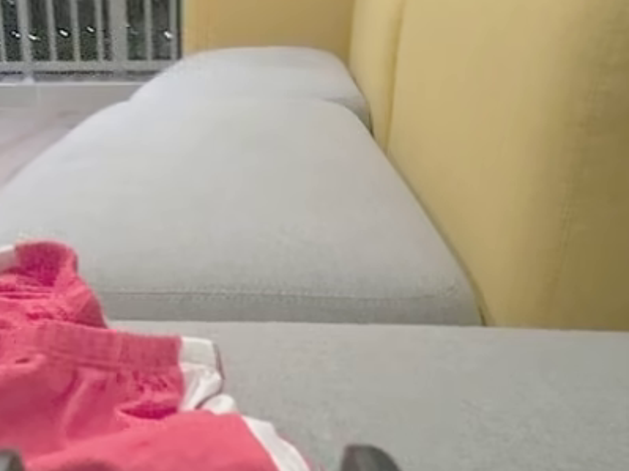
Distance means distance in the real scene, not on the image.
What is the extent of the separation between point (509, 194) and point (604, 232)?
0.330 ft

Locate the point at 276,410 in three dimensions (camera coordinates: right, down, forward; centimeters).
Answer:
(-1.8, 8.8, 39.0)

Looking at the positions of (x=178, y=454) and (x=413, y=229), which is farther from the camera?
(x=413, y=229)

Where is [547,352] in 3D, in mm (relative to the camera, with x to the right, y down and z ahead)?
(139, 72, 499)

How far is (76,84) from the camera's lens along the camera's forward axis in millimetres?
4160

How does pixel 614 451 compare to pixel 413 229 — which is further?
pixel 413 229

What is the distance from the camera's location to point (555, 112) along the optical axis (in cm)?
69.7

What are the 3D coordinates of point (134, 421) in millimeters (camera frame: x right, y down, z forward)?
(-67, 69, 284)

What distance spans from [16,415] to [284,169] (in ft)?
2.547

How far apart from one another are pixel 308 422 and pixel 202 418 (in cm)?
11.3

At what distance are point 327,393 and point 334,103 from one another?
1.435 metres

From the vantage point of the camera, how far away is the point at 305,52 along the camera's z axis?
284.7 cm

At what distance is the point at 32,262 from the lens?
1.307ft

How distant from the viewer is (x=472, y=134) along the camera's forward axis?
0.920m

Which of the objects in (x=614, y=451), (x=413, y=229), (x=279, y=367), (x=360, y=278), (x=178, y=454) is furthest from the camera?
(x=413, y=229)

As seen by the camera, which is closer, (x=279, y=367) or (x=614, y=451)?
(x=614, y=451)

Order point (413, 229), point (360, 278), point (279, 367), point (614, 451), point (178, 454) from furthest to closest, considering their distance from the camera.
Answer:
point (413, 229), point (360, 278), point (279, 367), point (614, 451), point (178, 454)

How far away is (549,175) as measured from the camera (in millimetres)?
704

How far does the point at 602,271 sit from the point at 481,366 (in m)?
0.270

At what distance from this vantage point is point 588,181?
680mm

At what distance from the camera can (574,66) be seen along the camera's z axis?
681mm

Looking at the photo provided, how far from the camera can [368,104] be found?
2.037m

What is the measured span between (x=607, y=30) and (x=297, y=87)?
134.3 centimetres
